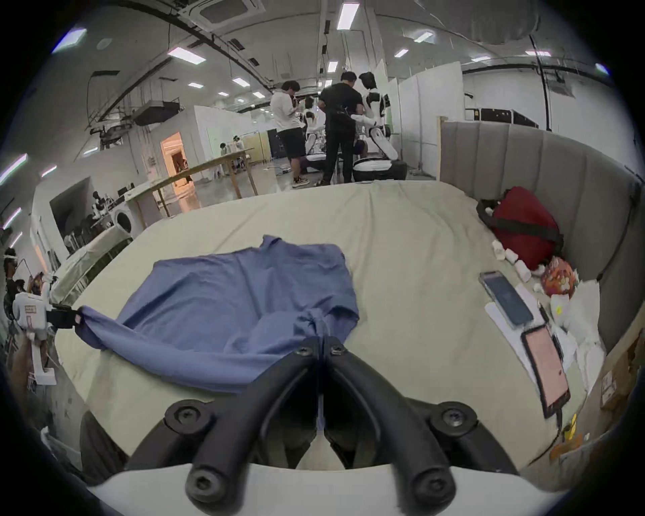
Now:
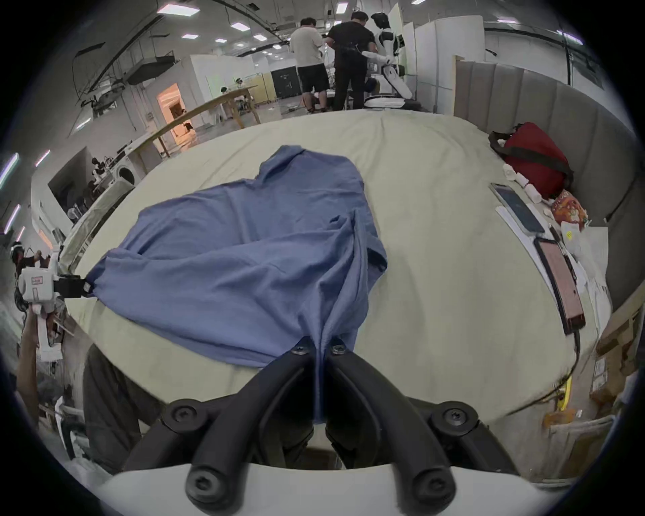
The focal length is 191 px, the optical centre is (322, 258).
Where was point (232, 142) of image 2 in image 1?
[227, 217]
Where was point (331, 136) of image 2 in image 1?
[322, 224]
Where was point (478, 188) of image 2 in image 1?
[468, 282]
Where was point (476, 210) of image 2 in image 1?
[464, 312]
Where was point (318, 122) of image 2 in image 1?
[311, 201]
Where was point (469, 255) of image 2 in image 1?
[453, 368]
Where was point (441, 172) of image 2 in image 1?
[431, 269]
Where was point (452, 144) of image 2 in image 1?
[441, 225]
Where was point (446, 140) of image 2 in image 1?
[435, 219]
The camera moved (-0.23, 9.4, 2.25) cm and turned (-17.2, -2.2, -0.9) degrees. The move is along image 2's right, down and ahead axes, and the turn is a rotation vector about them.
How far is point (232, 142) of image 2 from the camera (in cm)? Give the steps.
In image 1: (227, 217)
Lens distortion: too large to triangulate
Depth ≈ 67.4 cm
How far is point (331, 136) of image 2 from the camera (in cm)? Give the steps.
In image 1: (322, 224)
Lens distortion: too large to triangulate
Depth ≈ 48.5 cm
